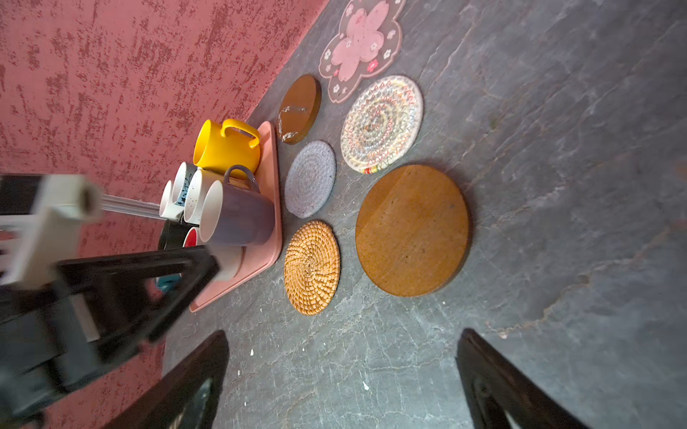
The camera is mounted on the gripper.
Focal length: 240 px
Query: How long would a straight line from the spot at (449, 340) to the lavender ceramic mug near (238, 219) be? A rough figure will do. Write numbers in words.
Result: Two hundred eighty-eight millimetres
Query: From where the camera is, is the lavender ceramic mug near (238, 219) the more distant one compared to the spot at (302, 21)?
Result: No
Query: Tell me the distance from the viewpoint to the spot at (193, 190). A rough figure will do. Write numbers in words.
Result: Four hundred fifty-three millimetres
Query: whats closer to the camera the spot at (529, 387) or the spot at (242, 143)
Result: The spot at (529, 387)
